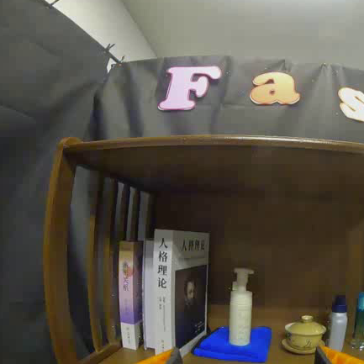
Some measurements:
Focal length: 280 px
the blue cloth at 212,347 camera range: 0.41 metres
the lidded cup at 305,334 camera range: 0.38 metres
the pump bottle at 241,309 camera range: 0.45 metres
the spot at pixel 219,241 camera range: 0.60 metres
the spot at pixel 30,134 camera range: 0.92 metres
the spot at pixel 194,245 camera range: 0.48 metres
